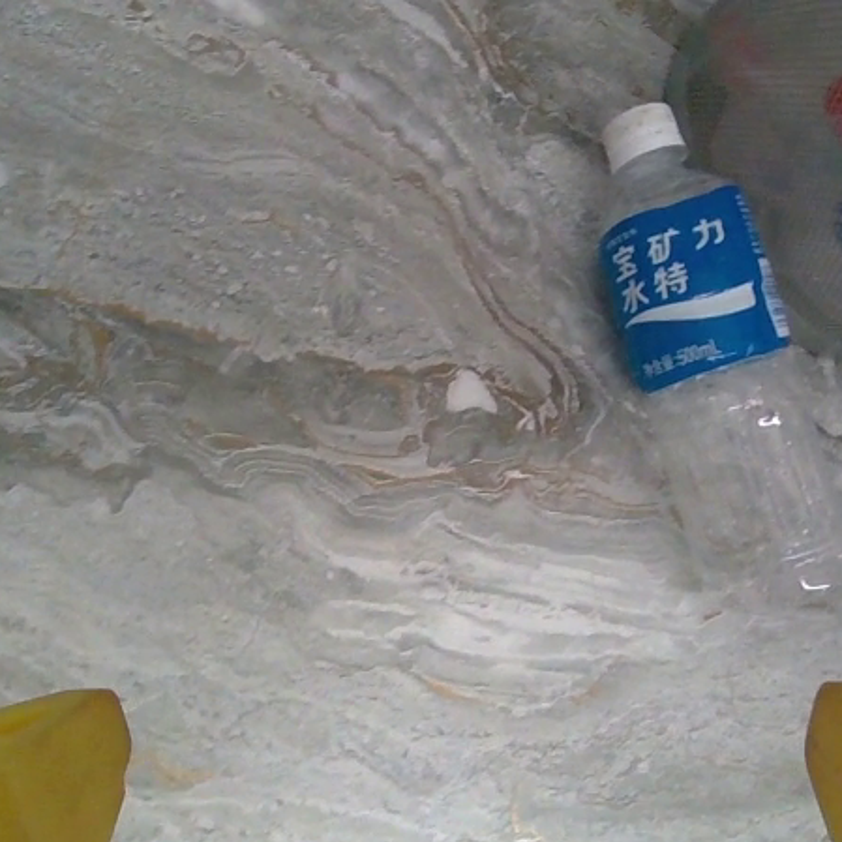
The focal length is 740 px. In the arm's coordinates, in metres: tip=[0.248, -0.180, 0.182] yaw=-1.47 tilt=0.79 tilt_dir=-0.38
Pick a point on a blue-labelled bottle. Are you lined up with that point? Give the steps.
Blue-labelled bottle: pixel (700, 317)
Going straight down, the gripper lands at: (248, 667)
Error right in the picture: about 0.149 m
Error up in the picture: about 0.127 m
Picture right, in the arm's axes = (cos(yaw), sin(yaw)) = (cos(-1.47), sin(-1.47)) = (0.101, -0.995)
Picture up, in the arm's axes = (-sin(yaw), cos(yaw)) = (0.995, 0.101)
Move = error right * picture right + error up * picture up = 0.149 * (0.101, -0.995) + 0.127 * (0.995, 0.101) = (0.141, -0.135) m
New position = tip + move = (0.248, -0.180) + (0.141, -0.135) = (0.389, -0.315) m
Length of the move = sqrt(0.141^2 + (-0.135)^2) = 0.195 m
Lined up (within 0.02 m)? 0.195 >= 0.02, so no
